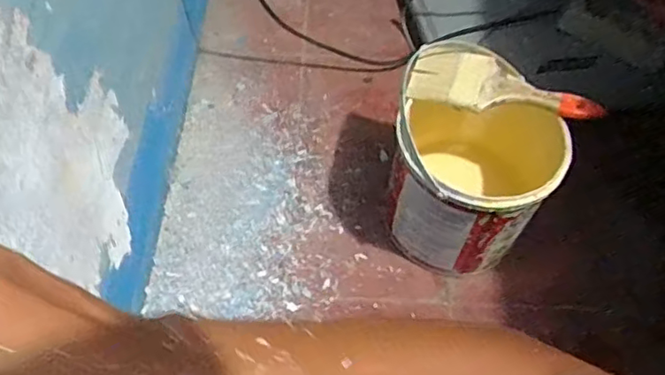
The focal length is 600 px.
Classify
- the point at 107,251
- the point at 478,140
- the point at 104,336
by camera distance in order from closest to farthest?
the point at 104,336, the point at 107,251, the point at 478,140

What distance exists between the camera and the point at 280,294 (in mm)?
732

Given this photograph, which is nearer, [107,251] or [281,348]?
[281,348]

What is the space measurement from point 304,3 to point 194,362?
85.6 centimetres

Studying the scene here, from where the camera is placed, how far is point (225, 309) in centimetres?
72.4

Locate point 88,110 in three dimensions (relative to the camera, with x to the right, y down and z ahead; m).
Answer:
(-0.220, -0.069, 0.540)

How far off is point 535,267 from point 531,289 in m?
0.05

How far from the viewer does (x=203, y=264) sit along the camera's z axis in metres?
0.75

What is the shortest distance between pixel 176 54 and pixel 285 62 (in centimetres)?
17.9

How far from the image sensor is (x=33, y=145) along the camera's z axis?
443mm

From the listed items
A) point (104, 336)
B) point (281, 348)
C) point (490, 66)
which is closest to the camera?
point (104, 336)

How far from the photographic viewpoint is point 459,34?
1.01 meters

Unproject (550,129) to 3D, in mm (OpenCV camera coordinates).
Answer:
(246, -65, 675)

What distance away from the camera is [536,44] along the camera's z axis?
906 millimetres

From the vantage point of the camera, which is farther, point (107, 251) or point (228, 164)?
point (228, 164)

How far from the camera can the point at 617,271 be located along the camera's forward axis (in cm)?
73.0

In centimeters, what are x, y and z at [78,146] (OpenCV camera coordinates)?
(-22.2, -3.6, 52.3)

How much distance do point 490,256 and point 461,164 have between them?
0.14 metres

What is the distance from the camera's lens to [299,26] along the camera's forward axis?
0.99 meters

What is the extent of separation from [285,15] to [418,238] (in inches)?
19.40

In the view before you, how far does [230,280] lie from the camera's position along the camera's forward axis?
0.74 m

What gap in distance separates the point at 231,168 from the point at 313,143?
121 mm
